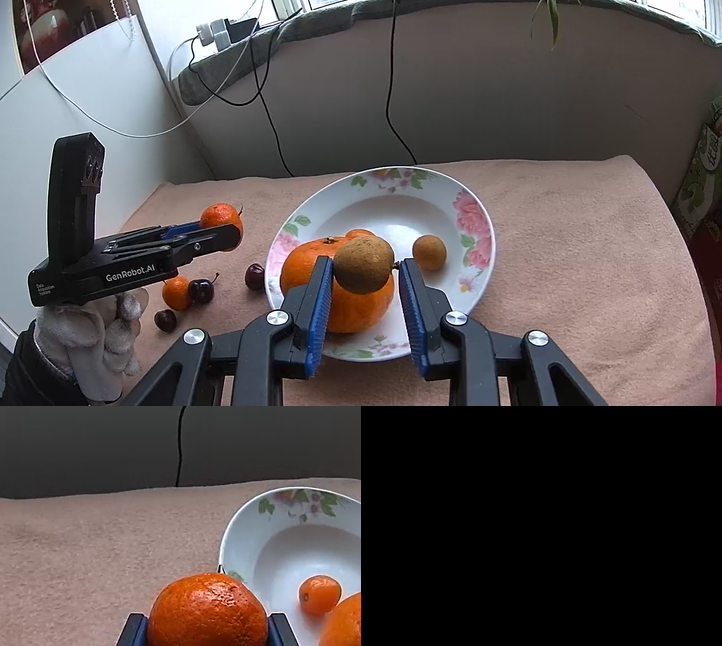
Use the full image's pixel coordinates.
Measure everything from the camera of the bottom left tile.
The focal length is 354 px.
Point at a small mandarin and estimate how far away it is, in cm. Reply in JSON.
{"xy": [320, 593], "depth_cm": 20.2}
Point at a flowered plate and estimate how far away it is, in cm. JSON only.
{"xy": [243, 528], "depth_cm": 21.5}
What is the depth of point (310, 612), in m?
0.21
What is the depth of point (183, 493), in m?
0.27
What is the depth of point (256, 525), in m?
0.22
